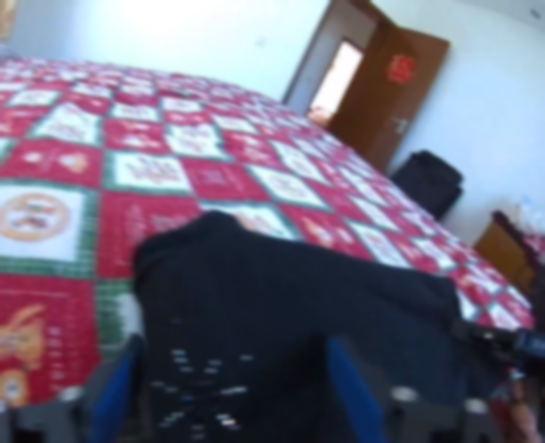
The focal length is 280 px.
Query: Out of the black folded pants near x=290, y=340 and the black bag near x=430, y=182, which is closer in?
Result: The black folded pants.
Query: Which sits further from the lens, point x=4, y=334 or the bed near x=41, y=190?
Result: The bed near x=41, y=190.
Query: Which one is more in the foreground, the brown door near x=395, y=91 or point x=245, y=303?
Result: Point x=245, y=303.
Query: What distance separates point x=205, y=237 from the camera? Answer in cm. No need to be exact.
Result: Approximately 12 cm.
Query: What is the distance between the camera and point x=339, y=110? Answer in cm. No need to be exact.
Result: Approximately 297 cm.
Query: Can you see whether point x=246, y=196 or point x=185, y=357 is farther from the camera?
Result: Point x=246, y=196.
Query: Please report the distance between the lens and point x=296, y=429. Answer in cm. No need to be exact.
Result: Approximately 8 cm.
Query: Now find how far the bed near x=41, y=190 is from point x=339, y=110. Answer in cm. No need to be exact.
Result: Approximately 323 cm.
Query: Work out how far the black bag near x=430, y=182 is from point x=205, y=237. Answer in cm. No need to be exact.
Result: Approximately 237 cm.
